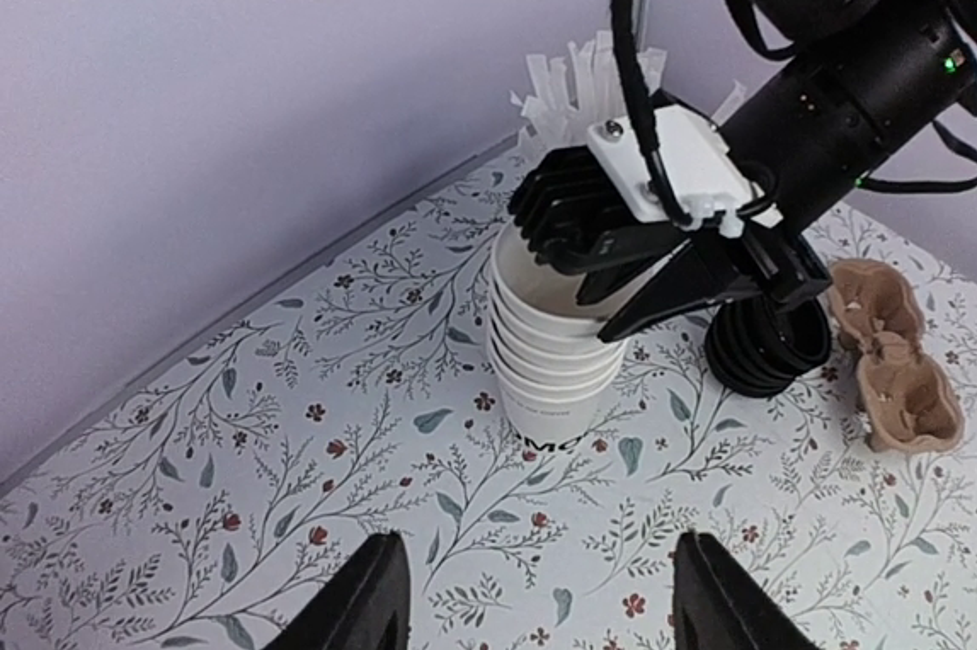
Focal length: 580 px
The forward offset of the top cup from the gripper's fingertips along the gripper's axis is 181 mm.
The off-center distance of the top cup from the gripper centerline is 4 mm right.
